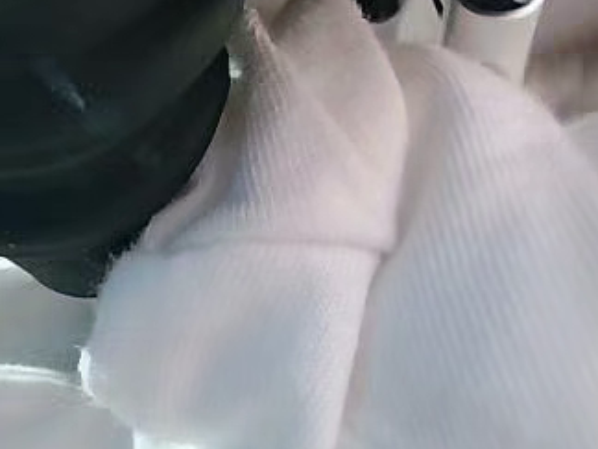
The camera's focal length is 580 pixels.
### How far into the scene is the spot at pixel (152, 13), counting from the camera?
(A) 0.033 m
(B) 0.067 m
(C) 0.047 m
(B) 0.067 m

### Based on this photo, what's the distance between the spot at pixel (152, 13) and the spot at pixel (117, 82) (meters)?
0.012 m

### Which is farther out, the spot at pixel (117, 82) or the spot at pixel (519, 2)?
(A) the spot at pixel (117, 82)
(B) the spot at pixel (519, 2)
(B) the spot at pixel (519, 2)

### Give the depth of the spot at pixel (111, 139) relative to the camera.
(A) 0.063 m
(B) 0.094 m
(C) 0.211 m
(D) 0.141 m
(A) 0.063 m

